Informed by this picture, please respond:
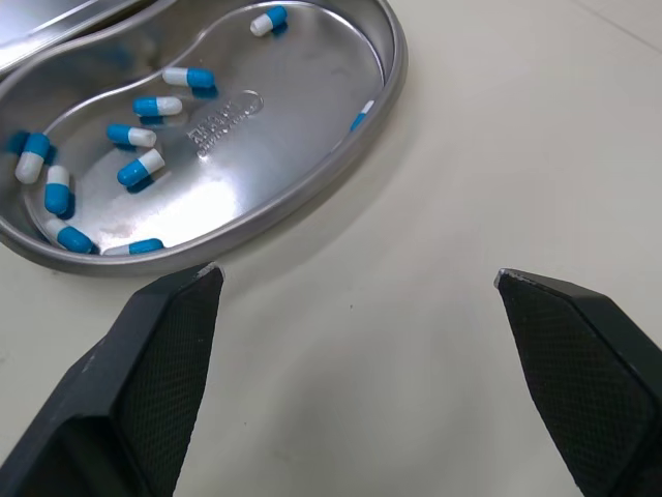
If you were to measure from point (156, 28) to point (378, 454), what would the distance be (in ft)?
0.628

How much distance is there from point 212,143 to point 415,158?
0.282ft

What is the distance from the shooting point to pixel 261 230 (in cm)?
14.2

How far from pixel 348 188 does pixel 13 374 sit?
0.431 ft

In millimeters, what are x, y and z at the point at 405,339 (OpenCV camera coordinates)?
(24, 30, 134)

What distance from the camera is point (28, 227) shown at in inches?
5.75

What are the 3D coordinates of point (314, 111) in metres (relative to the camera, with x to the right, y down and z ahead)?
(-0.008, -0.061, 0.179)

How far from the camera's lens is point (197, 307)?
83 millimetres

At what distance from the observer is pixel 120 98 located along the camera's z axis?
179 mm

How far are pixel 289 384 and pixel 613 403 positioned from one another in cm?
8.9

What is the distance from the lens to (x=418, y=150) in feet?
0.549

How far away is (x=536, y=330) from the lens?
0.085m

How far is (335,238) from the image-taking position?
152 millimetres

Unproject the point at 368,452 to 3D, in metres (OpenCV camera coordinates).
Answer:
(0.011, 0.060, 0.118)

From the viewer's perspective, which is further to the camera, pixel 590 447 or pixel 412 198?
pixel 412 198

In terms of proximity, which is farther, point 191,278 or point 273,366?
point 273,366

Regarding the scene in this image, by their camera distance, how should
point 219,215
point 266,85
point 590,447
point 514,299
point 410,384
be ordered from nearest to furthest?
point 590,447 → point 514,299 → point 410,384 → point 219,215 → point 266,85

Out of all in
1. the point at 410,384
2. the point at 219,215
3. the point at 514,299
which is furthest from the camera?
the point at 219,215

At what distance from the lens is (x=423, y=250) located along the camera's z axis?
149 millimetres

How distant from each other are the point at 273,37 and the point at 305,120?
0.054m

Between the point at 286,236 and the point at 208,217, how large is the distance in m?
0.032

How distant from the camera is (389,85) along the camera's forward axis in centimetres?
16.3

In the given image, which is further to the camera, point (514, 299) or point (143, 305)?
point (514, 299)
